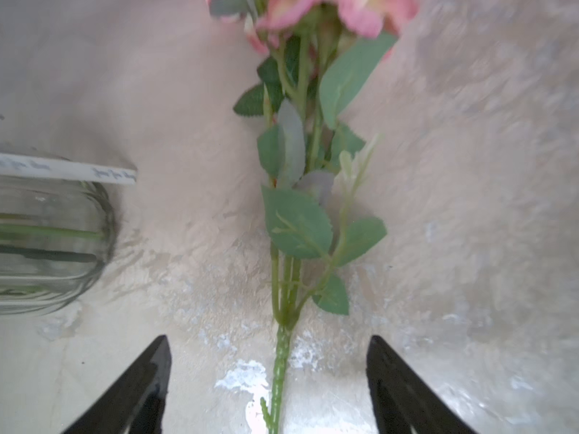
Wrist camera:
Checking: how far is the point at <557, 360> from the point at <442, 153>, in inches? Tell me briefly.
The distance separating the point at <557, 360> and the point at <442, 153> is roughly 4.2 inches.

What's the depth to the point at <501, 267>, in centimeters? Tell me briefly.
The point at <501, 267> lies at roughly 13.0 centimeters from the camera.

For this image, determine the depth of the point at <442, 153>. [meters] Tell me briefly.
From the viewpoint of this photo, the point at <442, 153> is 0.142 meters away.

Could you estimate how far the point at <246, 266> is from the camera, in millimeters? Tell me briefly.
The point at <246, 266> is at a depth of 155 millimeters.

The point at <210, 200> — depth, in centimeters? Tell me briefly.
The z-distance from the camera to the point at <210, 200> is 16.6 centimeters.

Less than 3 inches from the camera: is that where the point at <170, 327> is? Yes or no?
No

